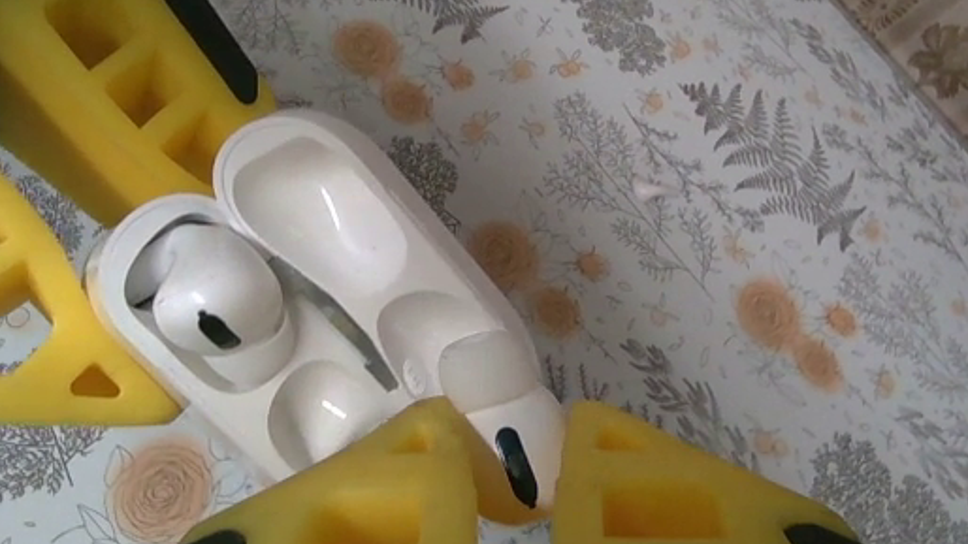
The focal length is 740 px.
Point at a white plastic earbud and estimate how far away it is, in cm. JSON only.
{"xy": [209, 288], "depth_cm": 8.9}
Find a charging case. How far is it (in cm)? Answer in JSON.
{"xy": [306, 189], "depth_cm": 9.8}
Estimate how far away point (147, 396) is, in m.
0.103
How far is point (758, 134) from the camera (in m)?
0.516
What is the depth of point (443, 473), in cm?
7.3
